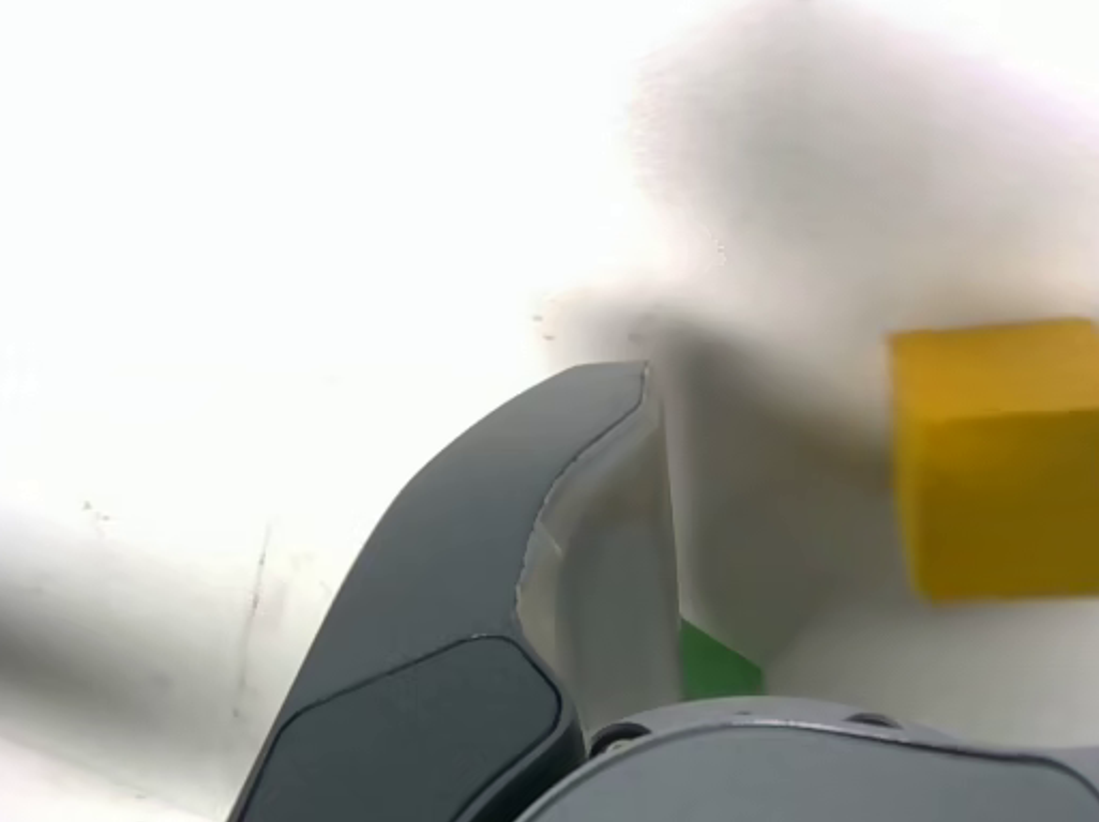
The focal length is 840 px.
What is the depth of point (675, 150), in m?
0.165
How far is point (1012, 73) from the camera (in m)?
0.151
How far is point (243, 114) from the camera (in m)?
0.173
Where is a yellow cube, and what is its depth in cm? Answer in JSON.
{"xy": [1027, 422], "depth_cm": 14.0}
